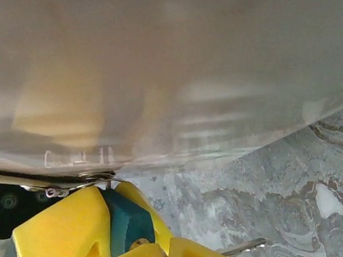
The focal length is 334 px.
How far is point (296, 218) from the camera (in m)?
0.198
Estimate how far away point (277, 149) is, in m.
0.201
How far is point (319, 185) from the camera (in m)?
0.168
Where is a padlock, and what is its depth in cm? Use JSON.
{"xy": [127, 218], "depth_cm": 10.1}
